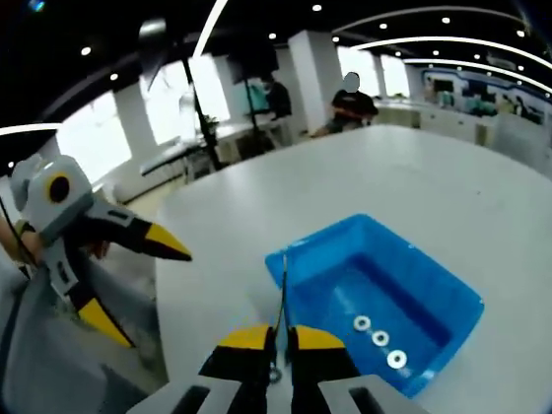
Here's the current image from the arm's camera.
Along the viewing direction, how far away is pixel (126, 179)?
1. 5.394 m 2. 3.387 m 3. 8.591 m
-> 2.
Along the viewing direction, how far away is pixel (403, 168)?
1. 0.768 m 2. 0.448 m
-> 2.
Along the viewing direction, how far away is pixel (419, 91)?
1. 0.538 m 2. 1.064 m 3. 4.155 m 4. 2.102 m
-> 3.
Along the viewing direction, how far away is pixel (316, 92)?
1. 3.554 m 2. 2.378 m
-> 1.
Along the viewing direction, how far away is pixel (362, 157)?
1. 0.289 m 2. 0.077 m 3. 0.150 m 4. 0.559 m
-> 4.
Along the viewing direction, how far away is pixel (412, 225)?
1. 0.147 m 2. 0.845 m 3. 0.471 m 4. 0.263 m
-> 4.
